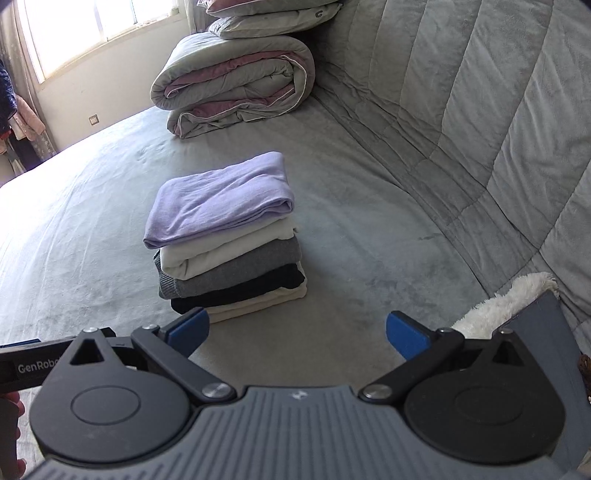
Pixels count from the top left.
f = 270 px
[INFO] farther of the quilted headboard at x=480, y=129 and point x=157, y=126: point x=157, y=126
[INFO] distance point x=391, y=169 to the quilted headboard at x=480, y=129 (centimetres): 20.6
[INFO] depth gap point x=391, y=169 vs point x=229, y=351 (centimetres): 17.6
[INFO] farther from viewpoint point x=163, y=166 vs point x=91, y=317: point x=163, y=166
[INFO] range to point x=372, y=257 (centimetres): 41.2
[INFO] sensor-to-point x=373, y=157 distance (centimetres): 56.0
